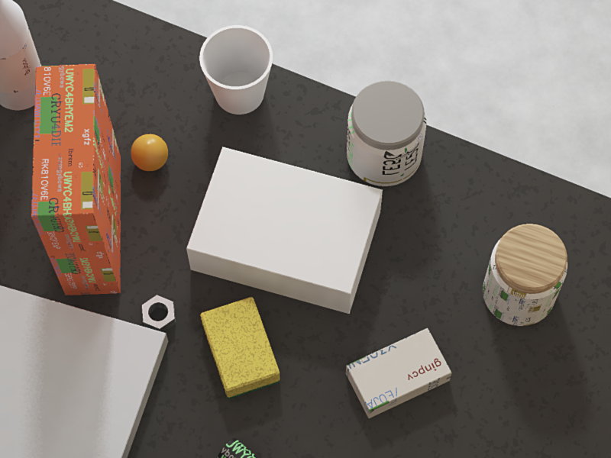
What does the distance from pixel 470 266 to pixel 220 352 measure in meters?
0.281

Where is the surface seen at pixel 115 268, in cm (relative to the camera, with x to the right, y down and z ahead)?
(-19.4, 4.0, 155.4)

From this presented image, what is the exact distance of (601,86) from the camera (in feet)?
8.015

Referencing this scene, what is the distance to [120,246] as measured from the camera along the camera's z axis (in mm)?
1604

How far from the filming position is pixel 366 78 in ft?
8.042

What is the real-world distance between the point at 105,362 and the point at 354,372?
0.826ft

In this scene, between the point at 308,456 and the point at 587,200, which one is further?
the point at 587,200

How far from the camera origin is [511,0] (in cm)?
250.6

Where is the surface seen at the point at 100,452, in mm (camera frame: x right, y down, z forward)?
(-202, 220, 1492)

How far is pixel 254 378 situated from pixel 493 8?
1.168 metres

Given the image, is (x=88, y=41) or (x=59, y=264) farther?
(x=88, y=41)

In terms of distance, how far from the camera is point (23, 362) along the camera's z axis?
1.528 meters

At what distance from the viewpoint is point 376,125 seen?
1.548 meters

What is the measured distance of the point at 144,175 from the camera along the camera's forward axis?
1639mm

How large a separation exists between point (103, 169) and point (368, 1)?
1.112 meters

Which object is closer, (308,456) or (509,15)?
(308,456)

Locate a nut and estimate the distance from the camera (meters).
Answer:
[153, 305], 1.569 meters

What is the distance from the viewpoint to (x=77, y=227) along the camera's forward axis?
1420 mm
